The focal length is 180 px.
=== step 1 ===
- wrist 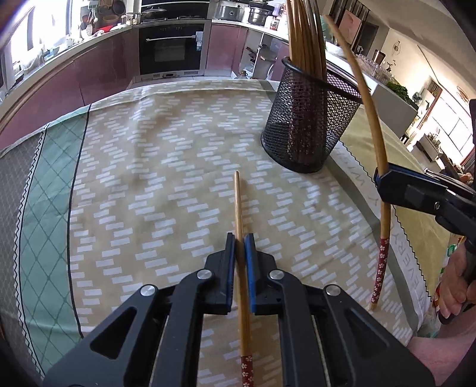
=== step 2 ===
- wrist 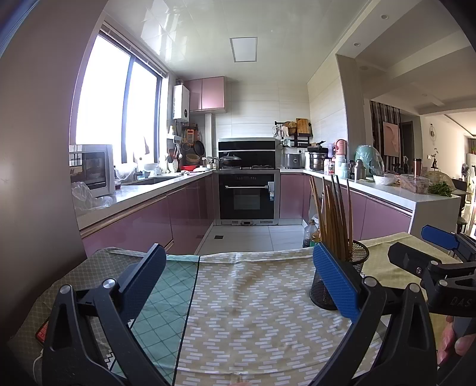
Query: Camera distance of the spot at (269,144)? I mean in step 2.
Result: 270.8 cm
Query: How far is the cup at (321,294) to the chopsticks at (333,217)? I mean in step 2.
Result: 13.3 cm
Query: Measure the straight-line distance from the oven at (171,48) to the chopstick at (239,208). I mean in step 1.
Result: 224.9 cm
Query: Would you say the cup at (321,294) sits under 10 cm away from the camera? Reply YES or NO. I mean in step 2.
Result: NO
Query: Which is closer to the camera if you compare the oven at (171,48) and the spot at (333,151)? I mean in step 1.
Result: the spot at (333,151)
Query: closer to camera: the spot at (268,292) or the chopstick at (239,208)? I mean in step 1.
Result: the spot at (268,292)
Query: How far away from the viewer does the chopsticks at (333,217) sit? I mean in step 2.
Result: 28.5 cm
